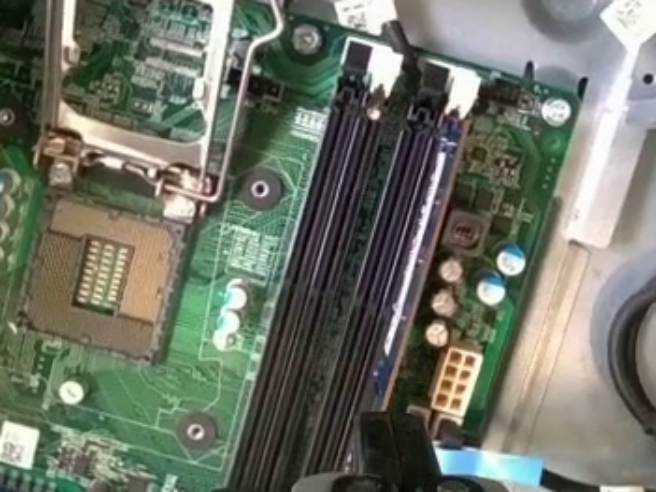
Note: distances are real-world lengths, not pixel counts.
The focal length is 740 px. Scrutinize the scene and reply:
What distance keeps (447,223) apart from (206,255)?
2.73 inches

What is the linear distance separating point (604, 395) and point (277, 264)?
0.112m

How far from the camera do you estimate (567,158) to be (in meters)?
0.216

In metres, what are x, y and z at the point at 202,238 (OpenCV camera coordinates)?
(-0.036, -0.002, 0.213)

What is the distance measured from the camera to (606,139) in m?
0.212

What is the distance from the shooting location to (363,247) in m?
0.209

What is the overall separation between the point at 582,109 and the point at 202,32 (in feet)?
0.364

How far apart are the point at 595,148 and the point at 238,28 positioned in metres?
0.108

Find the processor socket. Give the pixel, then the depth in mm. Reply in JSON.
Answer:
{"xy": [142, 58], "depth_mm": 206}

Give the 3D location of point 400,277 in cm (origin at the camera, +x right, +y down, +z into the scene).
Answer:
(2.0, 0.9, 20.6)

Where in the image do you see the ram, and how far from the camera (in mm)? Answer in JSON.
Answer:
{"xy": [430, 247], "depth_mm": 189}

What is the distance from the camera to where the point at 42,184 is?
21.1cm

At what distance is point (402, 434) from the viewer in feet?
0.496

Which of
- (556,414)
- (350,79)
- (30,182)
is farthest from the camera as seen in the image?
(556,414)

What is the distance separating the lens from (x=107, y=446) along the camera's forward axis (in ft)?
0.732

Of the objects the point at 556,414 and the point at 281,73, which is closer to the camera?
the point at 281,73

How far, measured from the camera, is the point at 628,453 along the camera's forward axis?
234 millimetres

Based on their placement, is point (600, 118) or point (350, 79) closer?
point (350, 79)

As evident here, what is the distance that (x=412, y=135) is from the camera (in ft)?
0.662
